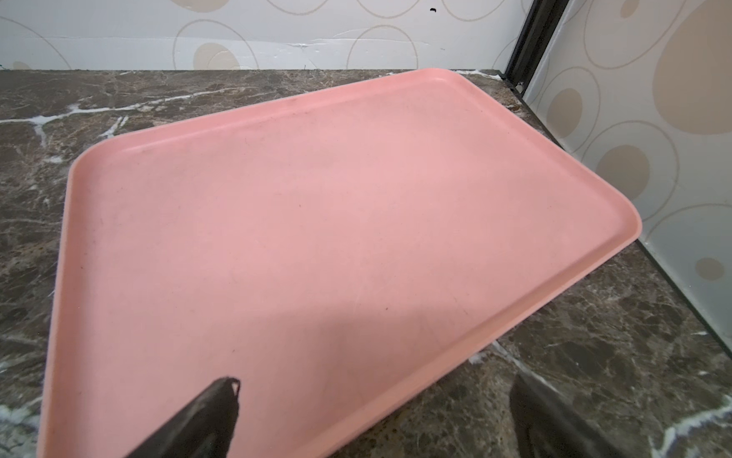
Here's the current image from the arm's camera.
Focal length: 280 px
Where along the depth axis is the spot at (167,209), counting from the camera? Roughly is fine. From the lens, the spot at (167,209) is about 212 mm away.
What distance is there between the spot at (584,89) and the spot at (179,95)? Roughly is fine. In the real scene, the spot at (584,89) and the spot at (179,95) are separated by 463 mm, point to point.
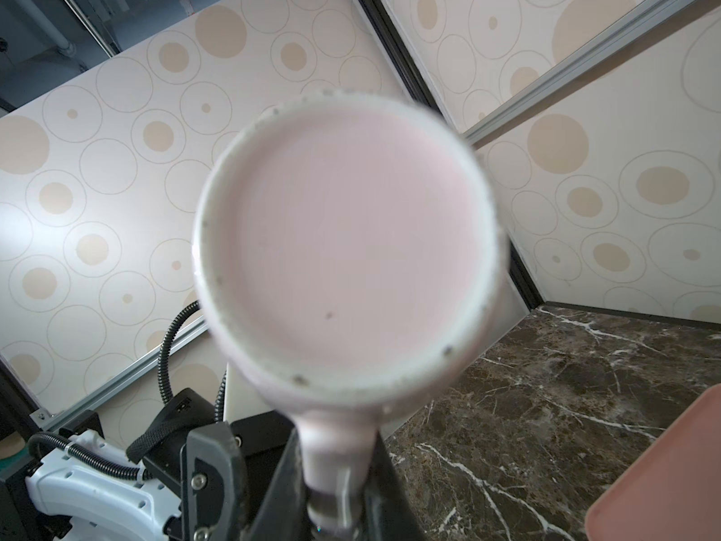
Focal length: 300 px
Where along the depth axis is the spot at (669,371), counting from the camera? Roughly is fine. From the lens, the spot at (669,371) is about 469 mm away.
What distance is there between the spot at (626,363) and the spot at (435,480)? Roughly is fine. In the real scene, the spot at (626,363) and the spot at (435,480) are separated by 352 mm, point to point.
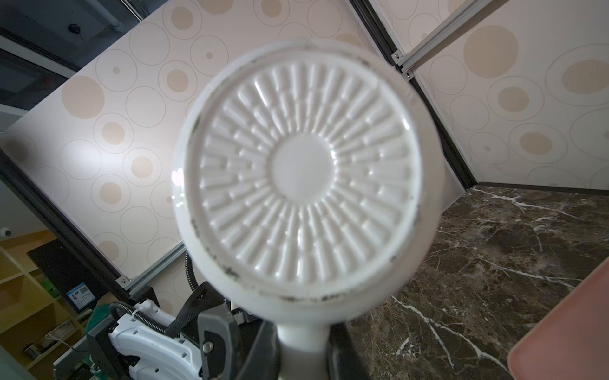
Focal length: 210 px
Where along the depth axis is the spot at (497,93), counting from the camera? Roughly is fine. From the lens, the spot at (497,93) is about 490 mm away.
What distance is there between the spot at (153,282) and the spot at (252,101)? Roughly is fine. In the real scene, the spot at (153,282) and the spot at (252,101) are separated by 778 mm, point to point.
